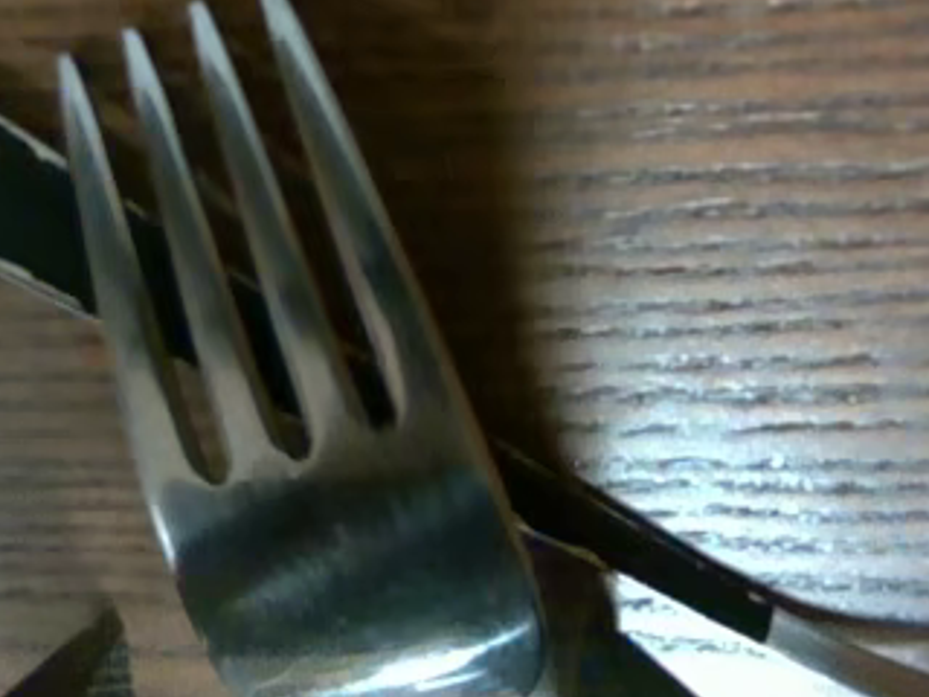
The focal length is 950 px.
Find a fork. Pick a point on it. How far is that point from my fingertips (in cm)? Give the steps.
Where the fingertips would meet: at (338, 673), depth: about 9.5 cm
Fork: at (344, 553), depth: about 7.6 cm
Forward = object depth - fingertip depth = 7.6 - 9.5 = -1.9 cm
Right of the fingertips: about 0.1 cm
Down from the fingertips: about -1.7 cm
Distance = sqrt(forward^2 + right^2 + down^2) = sqrt((-1.9)^2 + 0.1^2 + (-1.7)^2) = 2.6 cm
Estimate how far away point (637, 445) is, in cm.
8.5
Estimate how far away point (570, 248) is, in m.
0.078
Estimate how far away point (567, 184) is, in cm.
7.6
